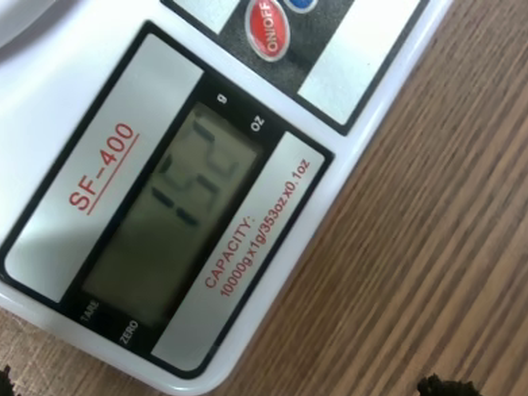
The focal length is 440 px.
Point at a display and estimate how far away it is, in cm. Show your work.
Location: (145, 269)
Endpoints: (120, 309), (232, 126)
Size in pixels = √((232 − 120)² + (309 − 126)²) = 215 px
True size ≈ 5.1 cm
Distance from the camera = focal length × true size / size in pixels = 440 × 5.1 / 215 = 10.4 cm
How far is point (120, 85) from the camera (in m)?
0.099
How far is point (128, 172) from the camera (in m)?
0.101
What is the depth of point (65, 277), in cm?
10.0
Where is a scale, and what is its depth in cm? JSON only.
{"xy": [110, 175], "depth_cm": 10.1}
